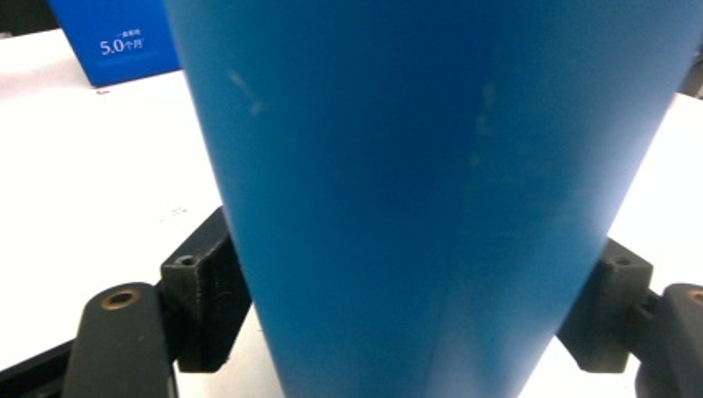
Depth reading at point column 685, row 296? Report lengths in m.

0.062m

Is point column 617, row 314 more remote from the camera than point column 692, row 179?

Nope

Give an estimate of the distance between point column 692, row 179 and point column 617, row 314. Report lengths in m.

0.209m

